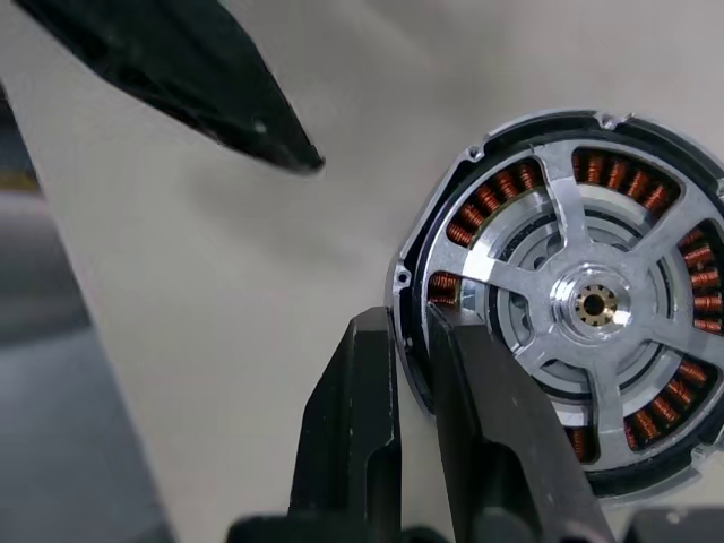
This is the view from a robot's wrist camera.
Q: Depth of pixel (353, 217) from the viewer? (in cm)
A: 14.6 centimeters
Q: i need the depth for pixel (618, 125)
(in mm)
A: 105 millimeters
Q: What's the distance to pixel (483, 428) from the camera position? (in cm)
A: 6.1 centimeters
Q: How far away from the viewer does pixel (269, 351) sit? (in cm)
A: 14.2 centimeters
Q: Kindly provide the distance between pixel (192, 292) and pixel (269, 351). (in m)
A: 0.031 meters
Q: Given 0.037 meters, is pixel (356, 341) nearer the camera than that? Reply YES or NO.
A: NO
